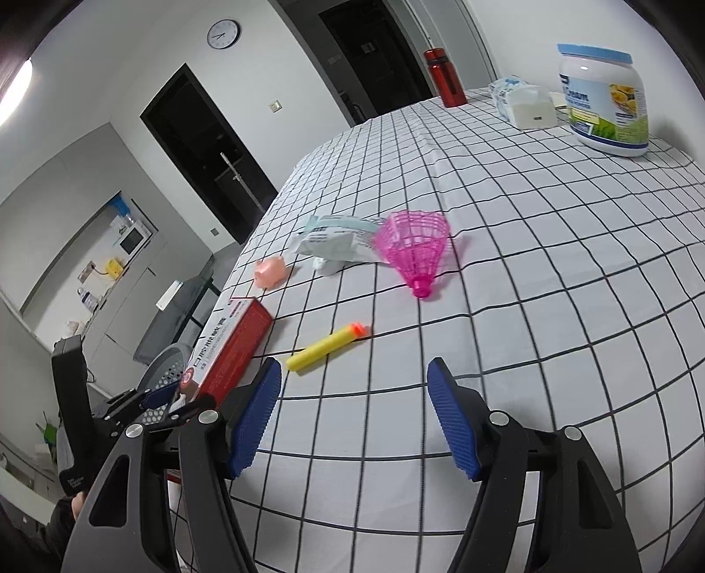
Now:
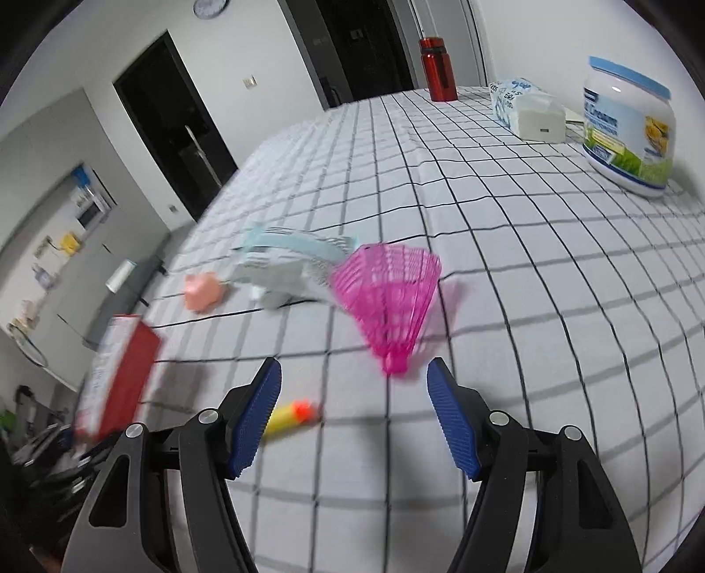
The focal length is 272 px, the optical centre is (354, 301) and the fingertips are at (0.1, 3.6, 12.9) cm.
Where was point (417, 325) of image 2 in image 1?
[435, 261]
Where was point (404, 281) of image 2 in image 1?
[423, 231]
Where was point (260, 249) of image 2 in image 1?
[319, 229]
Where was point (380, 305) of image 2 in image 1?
[408, 249]
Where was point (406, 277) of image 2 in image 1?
[424, 229]
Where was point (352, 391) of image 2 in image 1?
[393, 312]
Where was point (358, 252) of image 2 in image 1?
[389, 218]
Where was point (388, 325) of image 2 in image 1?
[414, 262]
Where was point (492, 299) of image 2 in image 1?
[491, 243]
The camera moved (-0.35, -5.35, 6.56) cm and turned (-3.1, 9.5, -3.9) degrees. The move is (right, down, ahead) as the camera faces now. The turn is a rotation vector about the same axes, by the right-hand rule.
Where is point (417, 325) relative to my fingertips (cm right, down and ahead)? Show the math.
Same point in image 1: (435, 261)
Lens distortion: small
Without the rotation = (435, 261) rotated by (3.1, -9.5, 3.9) degrees = (391, 251)
Disparity in y = 251 - 325 = -74 px
Pixels from centre = 251 - 301 = -50 px
Depth = (focal length * move down - pixels from centre * move ahead) / disparity = (272 * (-5.35) - (-50) * 6.56) / (-74) = (-1455.2 - (-328)) / (-74) = -1127.2 / (-74) = 15.2 cm
Right of the camera = (x - centre x) * depth / focal length = (417 - 354) * 15.2 / 272 = 3.5 cm
Down from the camera = (y - centre y) * depth / focal length = (325 - 301) * 15.2 / 272 = 1.3 cm
From the fingertips = (right, down, depth) - fingertips = (3.5, 1.3, 15.2) - (0.1, 3.6, 12.9) = (3.4, -2.3, 2.3) cm
Between the fingers? no
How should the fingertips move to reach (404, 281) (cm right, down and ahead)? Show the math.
Same point in image 1: (423, 231)
Lens distortion: too large to triangulate
Estimated depth ~ 14.8 cm
Right of the camera = (x - centre x) * depth / focal length = (404 - 354) * 14.8 / 272 = 2.7 cm
Down from the camera = (y - centre y) * depth / focal length = (281 - 301) * 14.8 / 272 = -1.1 cm
From the fingertips = (right, down, depth) - fingertips = (2.7, -1.1, 14.8) - (0.1, 3.6, 12.9) = (2.6, -4.7, 1.9) cm
Between the fingers? no
